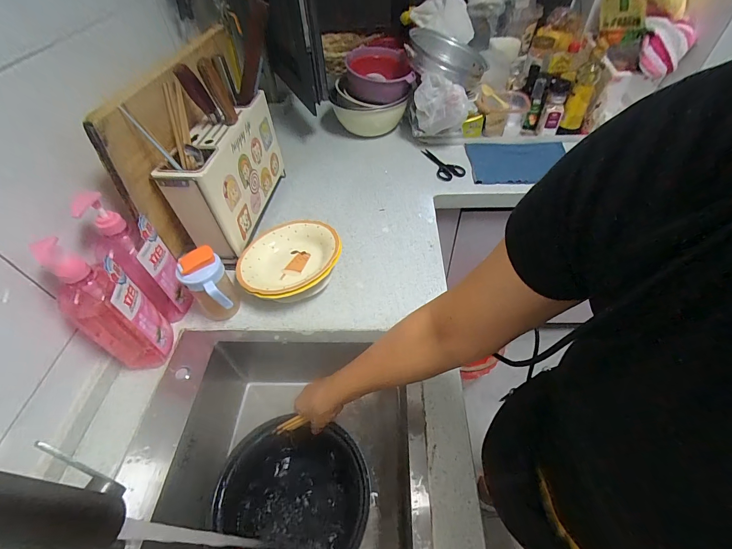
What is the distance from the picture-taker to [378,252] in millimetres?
749

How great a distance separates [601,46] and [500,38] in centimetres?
33.2

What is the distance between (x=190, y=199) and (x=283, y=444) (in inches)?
19.11

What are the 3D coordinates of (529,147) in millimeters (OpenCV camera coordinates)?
(482, -374, 988)

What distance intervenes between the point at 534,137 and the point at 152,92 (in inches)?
38.50

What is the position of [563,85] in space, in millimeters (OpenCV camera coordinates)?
(578, -551, 979)

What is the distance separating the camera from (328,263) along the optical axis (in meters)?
0.629

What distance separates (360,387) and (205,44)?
738mm

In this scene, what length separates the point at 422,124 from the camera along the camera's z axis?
97.2 centimetres

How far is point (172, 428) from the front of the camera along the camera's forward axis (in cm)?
54.5

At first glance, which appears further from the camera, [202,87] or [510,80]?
[510,80]

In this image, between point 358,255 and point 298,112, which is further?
point 298,112

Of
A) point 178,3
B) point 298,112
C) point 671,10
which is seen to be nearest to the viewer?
point 178,3

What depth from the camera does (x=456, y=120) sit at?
0.925 meters

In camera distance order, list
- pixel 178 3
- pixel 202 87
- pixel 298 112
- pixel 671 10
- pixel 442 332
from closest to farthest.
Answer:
pixel 442 332
pixel 202 87
pixel 178 3
pixel 671 10
pixel 298 112

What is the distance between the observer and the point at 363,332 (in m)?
0.619

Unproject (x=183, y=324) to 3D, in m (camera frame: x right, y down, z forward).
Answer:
(-0.351, 0.096, 0.644)

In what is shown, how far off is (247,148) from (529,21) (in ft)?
3.396

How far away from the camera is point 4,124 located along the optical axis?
50.0 centimetres

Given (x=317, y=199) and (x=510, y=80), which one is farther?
(x=510, y=80)

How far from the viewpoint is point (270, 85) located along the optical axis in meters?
1.174

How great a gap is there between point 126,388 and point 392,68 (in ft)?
3.491

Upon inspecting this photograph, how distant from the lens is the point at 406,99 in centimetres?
99.8
